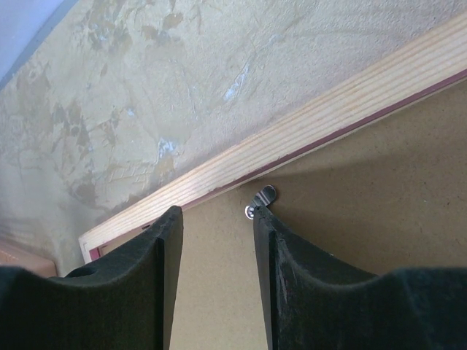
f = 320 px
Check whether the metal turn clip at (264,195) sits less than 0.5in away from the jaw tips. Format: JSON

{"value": false}

